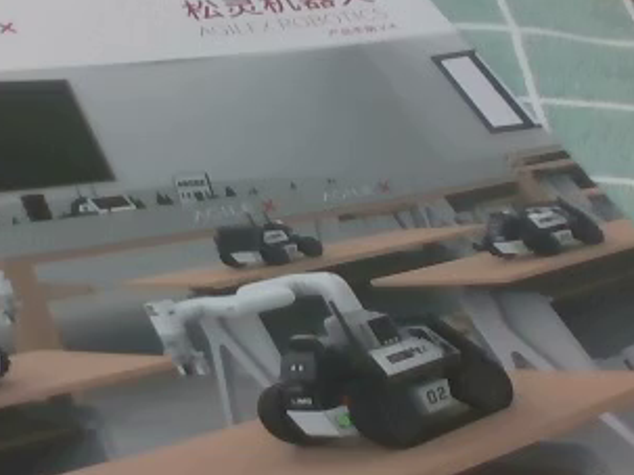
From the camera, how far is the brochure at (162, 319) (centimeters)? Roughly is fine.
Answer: Approximately 33 centimeters.
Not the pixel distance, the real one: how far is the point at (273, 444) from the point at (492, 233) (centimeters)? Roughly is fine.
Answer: Approximately 12 centimeters.
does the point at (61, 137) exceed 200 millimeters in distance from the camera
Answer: Yes.
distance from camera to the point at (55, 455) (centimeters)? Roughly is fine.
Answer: Approximately 29 centimeters.
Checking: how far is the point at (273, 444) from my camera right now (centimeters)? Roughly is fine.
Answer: Approximately 30 centimeters.
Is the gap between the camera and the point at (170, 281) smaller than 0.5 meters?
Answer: Yes.
